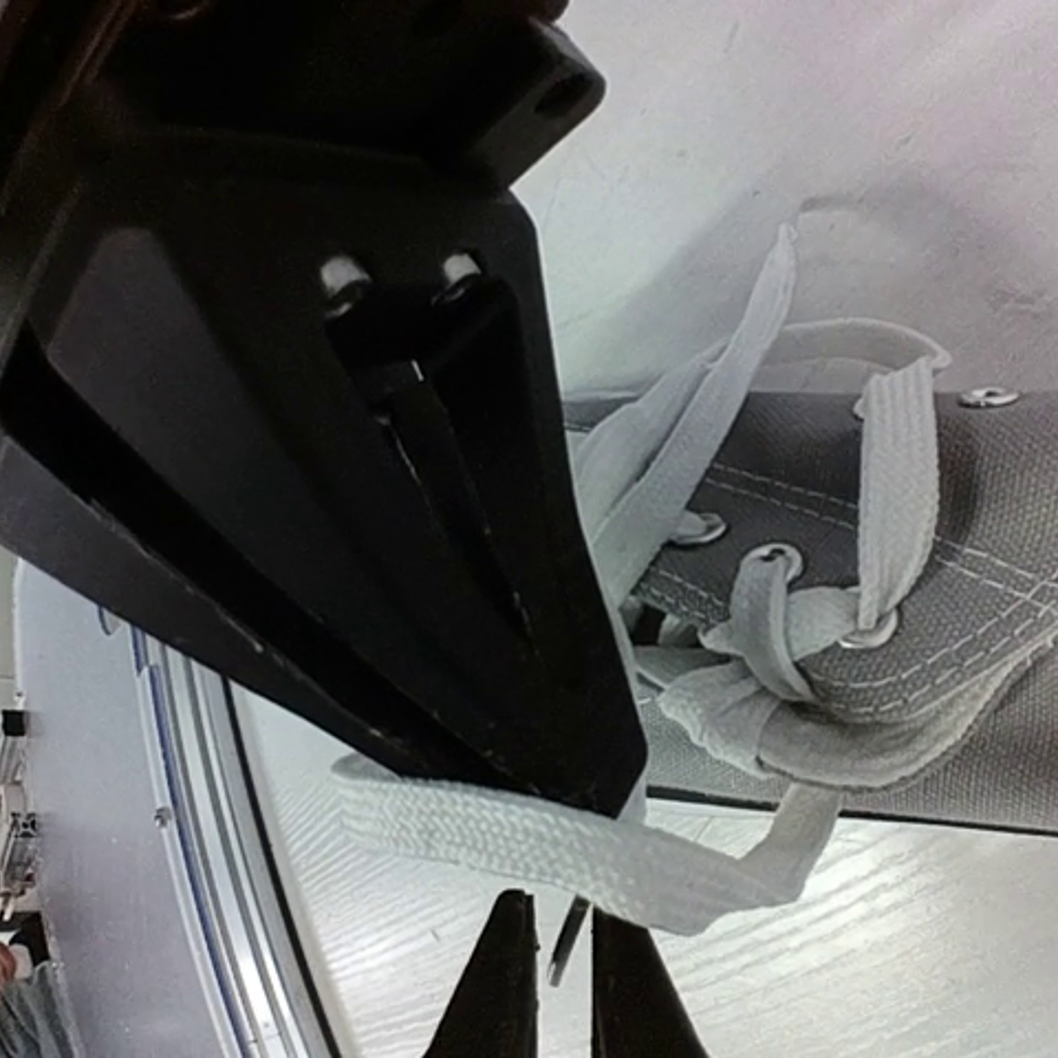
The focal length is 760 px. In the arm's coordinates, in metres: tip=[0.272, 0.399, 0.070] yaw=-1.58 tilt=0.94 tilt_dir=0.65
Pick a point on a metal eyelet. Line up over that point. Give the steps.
Metal eyelet: pixel (774, 552)
Spot straight below the gripper: (793, 831)
Offset right in the picture ~ 0.021 m (measured parallel to the ground, though from here the point appears left of the landing spot)
Offset up in the picture ~ 0.050 m
Picture right, in the arm's axes = (cos(yaw), sin(yaw)) = (cos(-1.58), sin(-1.58)) = (-0.009, -1.000)
Picture up, in the arm's axes = (-sin(yaw), cos(yaw)) = (1.000, -0.009)
Move = offset right * picture right + offset up * picture up = 0.021 * (-0.009, -1.000) + 0.050 * (1.000, -0.009) = (0.050, -0.021) m
New position = tip + move = (0.272, 0.399) + (0.050, -0.021) = (0.322, 0.378) m
Length of the move = sqrt(0.050**2 + (-0.021)**2) = 0.054 m
Lined up before moving (within 0.02 m)? 0.054 >= 0.02, so no
